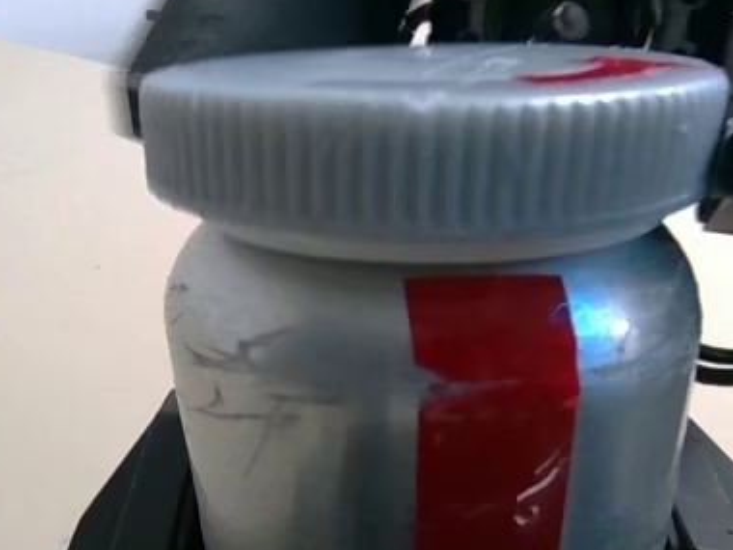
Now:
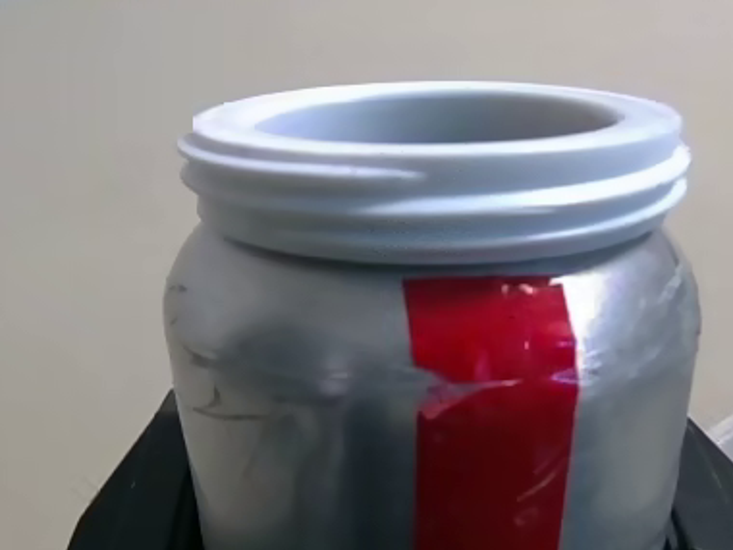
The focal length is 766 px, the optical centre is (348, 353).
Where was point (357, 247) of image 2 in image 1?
moved
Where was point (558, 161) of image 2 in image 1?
moved
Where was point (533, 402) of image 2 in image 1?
on the gripper
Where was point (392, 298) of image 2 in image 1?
moved
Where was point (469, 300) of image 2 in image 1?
moved
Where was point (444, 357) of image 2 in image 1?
moved
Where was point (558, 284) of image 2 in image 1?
moved
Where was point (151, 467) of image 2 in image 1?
on the gripper
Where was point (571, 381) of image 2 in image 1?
moved
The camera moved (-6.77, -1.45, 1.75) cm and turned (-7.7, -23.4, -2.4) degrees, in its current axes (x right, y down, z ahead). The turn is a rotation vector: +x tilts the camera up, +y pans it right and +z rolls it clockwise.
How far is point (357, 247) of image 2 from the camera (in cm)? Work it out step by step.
In image 1: it moved, so can't triangulate
Depth ≈ 6.3 cm
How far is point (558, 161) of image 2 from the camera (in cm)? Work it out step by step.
In image 1: it moved, so can't triangulate
Depth ≈ 6.2 cm
